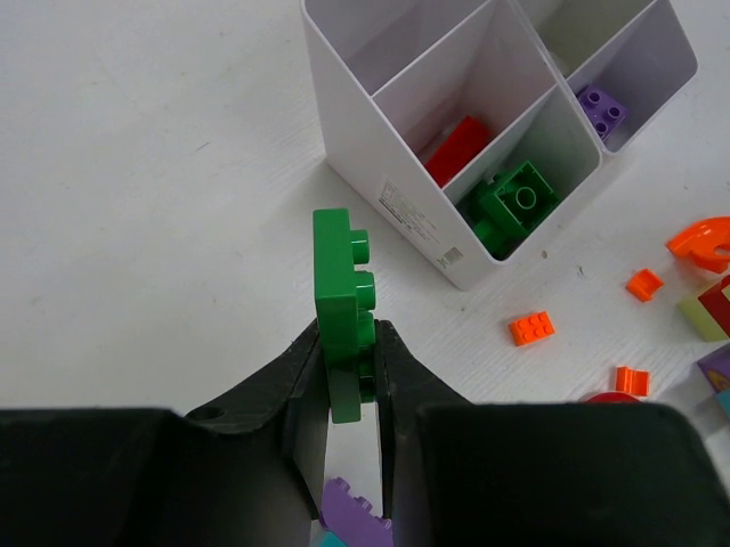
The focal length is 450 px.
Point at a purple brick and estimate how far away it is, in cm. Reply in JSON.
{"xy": [607, 113], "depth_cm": 28.5}
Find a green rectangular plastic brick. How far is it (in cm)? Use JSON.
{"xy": [343, 290], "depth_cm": 10.4}
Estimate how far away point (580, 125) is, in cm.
24.4
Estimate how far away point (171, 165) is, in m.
0.32
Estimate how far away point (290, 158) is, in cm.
32.0
